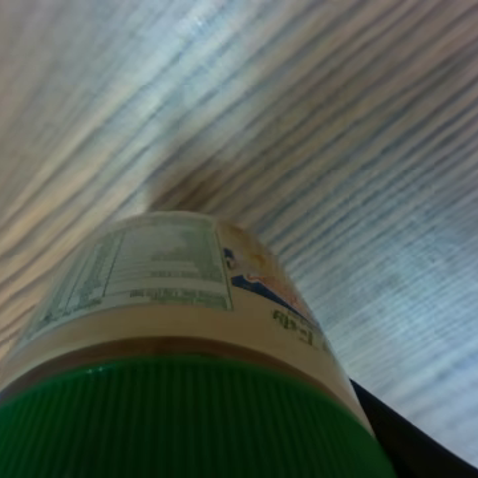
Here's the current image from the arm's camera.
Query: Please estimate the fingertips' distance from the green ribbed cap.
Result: 1.6 in.
